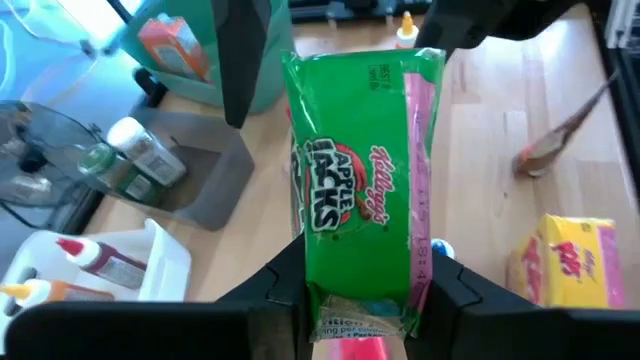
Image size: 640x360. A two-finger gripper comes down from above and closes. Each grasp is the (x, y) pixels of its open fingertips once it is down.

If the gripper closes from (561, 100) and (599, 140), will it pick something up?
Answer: Yes

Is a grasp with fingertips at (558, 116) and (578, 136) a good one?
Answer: Yes

